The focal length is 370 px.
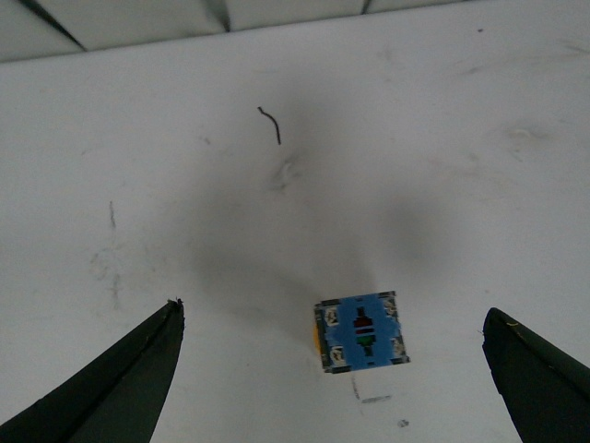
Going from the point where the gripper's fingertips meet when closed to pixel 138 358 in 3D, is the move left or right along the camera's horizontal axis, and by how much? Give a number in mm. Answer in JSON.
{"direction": "left", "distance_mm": 41}

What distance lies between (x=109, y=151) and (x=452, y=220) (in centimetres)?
24.1

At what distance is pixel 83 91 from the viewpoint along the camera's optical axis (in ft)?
0.900

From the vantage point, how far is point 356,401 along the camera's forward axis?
0.686ft

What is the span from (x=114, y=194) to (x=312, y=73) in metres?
0.167

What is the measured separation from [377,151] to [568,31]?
0.185 m

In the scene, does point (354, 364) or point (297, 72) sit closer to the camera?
point (354, 364)

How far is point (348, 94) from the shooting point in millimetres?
271

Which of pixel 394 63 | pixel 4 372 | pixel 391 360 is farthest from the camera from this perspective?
pixel 394 63

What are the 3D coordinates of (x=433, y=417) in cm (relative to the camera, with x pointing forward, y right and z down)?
(20.6, 7.8, 10.8)

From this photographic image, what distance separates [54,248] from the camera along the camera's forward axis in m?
0.239

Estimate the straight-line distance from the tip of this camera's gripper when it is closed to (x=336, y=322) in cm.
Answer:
5.4

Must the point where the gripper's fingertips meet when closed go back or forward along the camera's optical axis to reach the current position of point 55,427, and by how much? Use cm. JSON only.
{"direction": "back", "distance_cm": 4.3}

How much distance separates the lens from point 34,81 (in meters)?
0.277

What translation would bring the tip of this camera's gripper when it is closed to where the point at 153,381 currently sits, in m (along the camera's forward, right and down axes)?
(-0.018, -0.041, 0.014)

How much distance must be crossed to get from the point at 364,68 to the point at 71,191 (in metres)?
0.229

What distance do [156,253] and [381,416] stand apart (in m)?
0.168

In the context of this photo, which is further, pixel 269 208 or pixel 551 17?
pixel 551 17

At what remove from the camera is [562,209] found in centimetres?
24.2

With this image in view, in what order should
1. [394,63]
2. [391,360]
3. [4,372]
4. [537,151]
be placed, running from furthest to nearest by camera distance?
1. [394,63]
2. [537,151]
3. [4,372]
4. [391,360]

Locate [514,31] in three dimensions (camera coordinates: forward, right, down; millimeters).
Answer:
(284, 171, -152)

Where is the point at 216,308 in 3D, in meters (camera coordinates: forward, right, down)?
(0.226, -0.049, 0.050)

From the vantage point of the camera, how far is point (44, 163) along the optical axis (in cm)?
25.7

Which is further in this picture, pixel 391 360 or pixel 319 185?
pixel 319 185

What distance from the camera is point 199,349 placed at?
0.219 meters

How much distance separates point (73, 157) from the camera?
0.849ft

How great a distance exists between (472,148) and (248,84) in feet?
0.552
